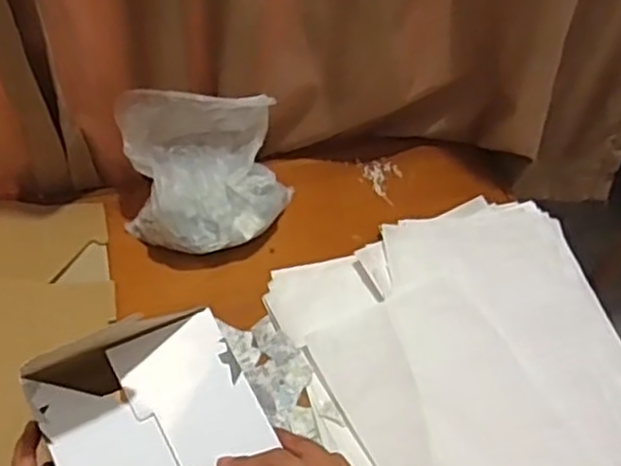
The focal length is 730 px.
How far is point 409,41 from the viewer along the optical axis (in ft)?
3.082

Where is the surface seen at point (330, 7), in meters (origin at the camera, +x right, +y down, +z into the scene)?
(0.023, -0.262, 0.867)

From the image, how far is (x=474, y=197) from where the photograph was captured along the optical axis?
1.033 metres

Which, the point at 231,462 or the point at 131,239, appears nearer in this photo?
the point at 231,462

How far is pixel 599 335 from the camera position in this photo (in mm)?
899

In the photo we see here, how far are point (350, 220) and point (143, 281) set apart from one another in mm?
296

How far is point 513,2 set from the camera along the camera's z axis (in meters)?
0.869

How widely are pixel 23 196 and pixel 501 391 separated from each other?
691 millimetres

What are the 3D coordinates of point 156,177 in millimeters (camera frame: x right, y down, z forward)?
(-189, -67, 885)

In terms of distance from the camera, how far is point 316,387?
844mm

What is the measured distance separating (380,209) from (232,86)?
0.887 feet

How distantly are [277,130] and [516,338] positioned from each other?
0.414 metres

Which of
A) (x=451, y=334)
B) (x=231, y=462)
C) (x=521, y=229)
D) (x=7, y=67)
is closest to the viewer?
(x=231, y=462)

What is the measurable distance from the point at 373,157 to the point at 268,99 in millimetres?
221

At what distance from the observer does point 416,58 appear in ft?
3.164

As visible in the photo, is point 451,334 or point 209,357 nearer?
point 209,357

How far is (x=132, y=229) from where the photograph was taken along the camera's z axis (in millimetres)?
967

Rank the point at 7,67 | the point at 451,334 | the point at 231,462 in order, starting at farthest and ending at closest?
the point at 451,334, the point at 7,67, the point at 231,462

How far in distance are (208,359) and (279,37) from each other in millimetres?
491

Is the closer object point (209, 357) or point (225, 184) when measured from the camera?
point (209, 357)

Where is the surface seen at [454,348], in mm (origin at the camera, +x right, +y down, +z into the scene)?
(171, 138, 870)

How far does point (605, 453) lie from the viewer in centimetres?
79.2

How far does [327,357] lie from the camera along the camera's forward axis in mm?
846
